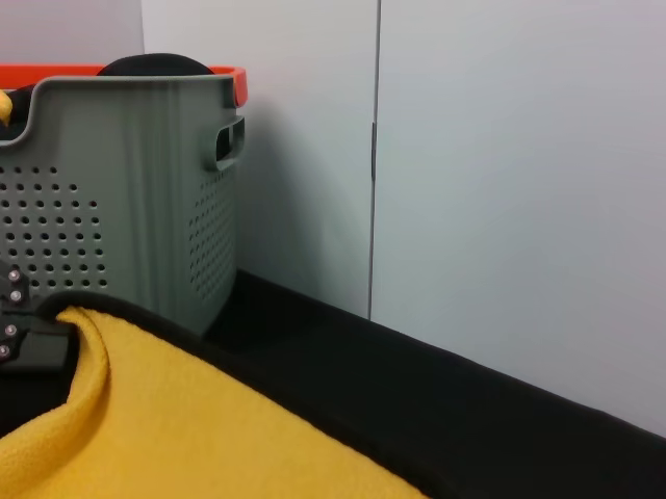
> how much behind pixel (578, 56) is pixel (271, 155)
8.9 in
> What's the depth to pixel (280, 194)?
23.1 in
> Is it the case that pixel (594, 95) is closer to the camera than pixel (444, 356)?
Yes
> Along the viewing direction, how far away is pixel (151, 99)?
14.4 in
